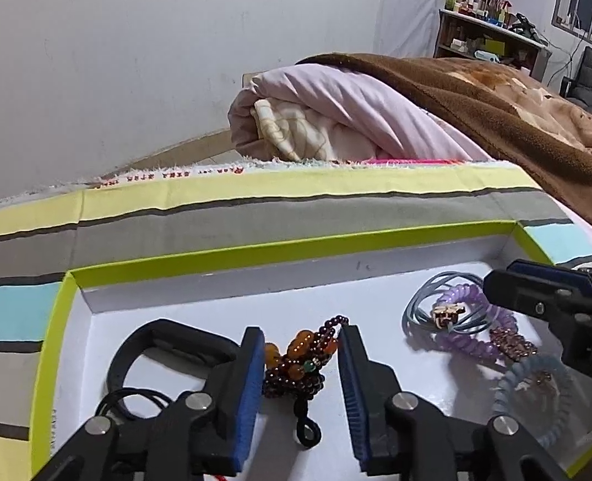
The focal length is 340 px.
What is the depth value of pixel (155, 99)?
997 mm or so.
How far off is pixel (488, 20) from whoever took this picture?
Its depth is about 1597 mm.
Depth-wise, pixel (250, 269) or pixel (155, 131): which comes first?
That would be pixel (250, 269).
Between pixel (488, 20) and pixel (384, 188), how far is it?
~2270 mm
